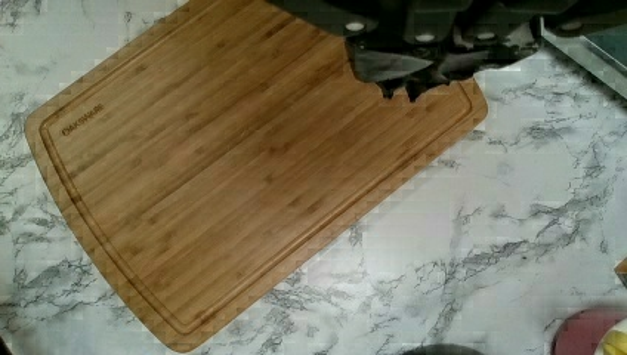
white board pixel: white board not found
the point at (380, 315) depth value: 44.7 cm
